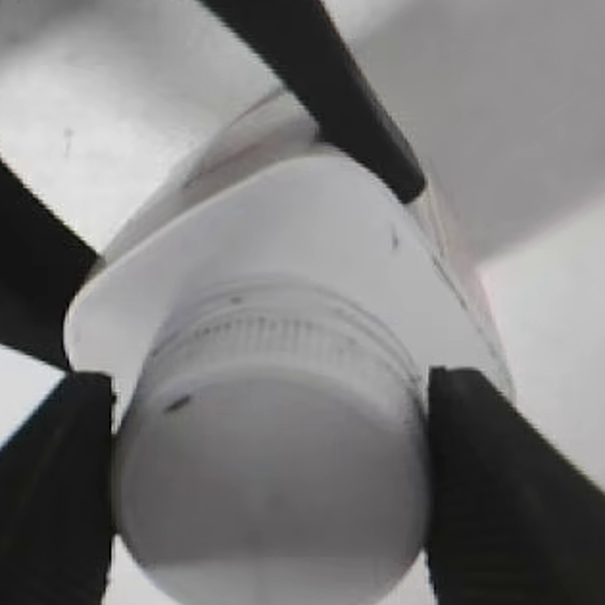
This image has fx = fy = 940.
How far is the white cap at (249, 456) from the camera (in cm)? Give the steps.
Physical size: about 3.7 cm
Opposite edges: (116, 456), (427, 456)
Size in pixels = 427 - 116 = 311 px
Distance from the camera = focal length * physical size / size in pixels = 940 * 3.7 / 311 = 11.2 cm
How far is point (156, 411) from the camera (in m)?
0.11
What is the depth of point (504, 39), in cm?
21.3
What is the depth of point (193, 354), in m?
0.12
